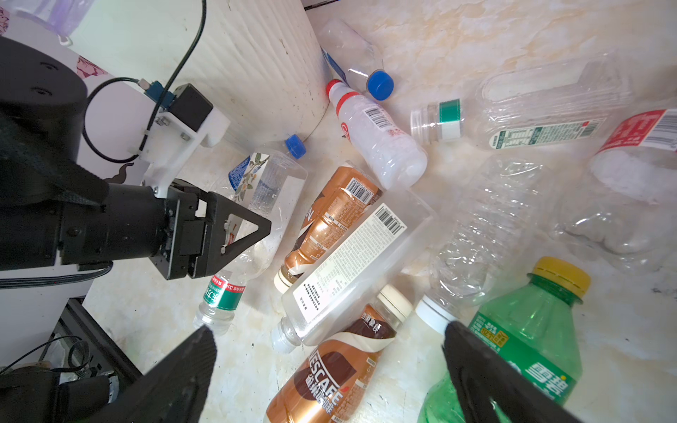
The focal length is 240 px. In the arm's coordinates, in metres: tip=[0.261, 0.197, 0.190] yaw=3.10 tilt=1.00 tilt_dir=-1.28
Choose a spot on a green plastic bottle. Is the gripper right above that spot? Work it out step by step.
Green plastic bottle: at (523, 323)
Spot straight below the gripper: (406, 328)
Gap right in the image ≈ 0.088 m
Gap up in the image ≈ 0.003 m
Image right, in the arm's axes = (cos(yaw), sin(yaw)) = (cos(3.10), sin(3.10)) = (-0.999, 0.042)
Image up, in the arm's axes = (-sin(yaw), cos(yaw)) = (-0.042, -0.999)
Move = gap right × image right + gap up × image up = 0.088 × (-0.999, 0.042) + 0.003 × (-0.042, -0.999) = (-0.088, 0.001) m
Target = tip + move = (0.261, 0.197) + (-0.088, 0.001) = (0.173, 0.198) m
Distance to move = √((-0.088)² + 0.001²) = 0.088 m
Lined up (within 0.02 m)? 0.088 ≥ 0.02, so no
